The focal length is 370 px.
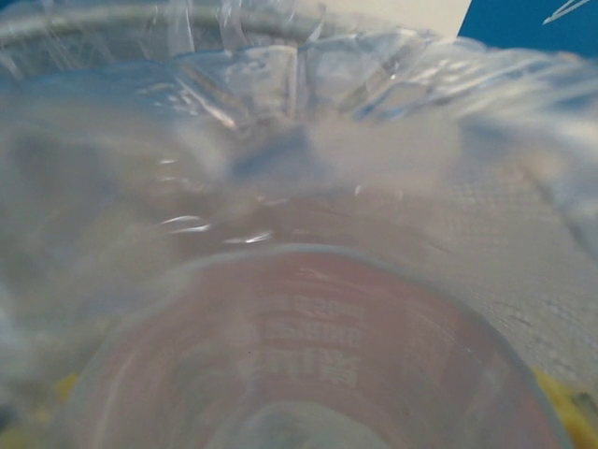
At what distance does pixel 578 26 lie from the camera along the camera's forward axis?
0.257 m

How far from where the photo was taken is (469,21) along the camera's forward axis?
23.8cm

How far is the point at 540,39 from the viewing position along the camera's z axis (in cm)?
26.1

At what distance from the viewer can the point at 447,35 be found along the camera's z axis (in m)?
0.245
